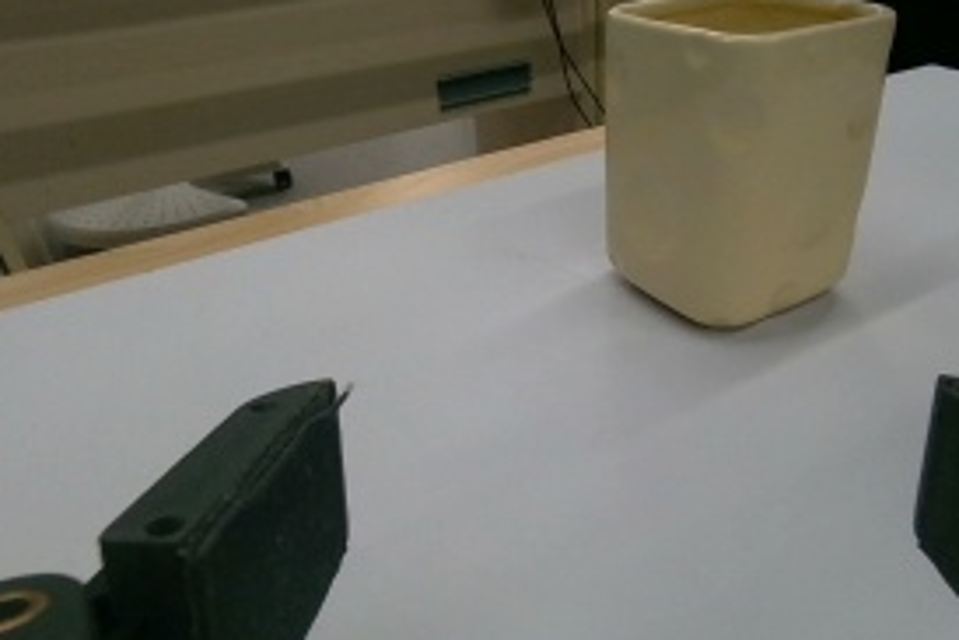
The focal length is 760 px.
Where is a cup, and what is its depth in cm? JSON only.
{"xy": [743, 64], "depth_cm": 23.5}
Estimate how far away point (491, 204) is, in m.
0.418
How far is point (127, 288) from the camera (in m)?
0.351
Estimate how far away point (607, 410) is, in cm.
26.2
